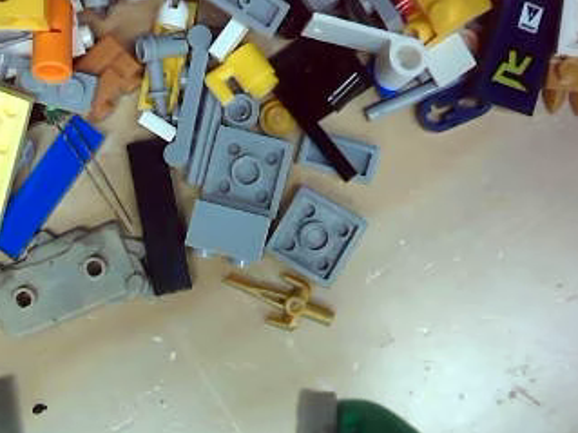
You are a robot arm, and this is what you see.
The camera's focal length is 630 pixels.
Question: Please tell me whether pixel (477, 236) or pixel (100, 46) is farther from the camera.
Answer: Pixel (477, 236)

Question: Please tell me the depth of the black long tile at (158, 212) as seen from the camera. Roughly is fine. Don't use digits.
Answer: Seven inches

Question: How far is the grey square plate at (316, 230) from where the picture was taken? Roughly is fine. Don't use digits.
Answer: Seven inches

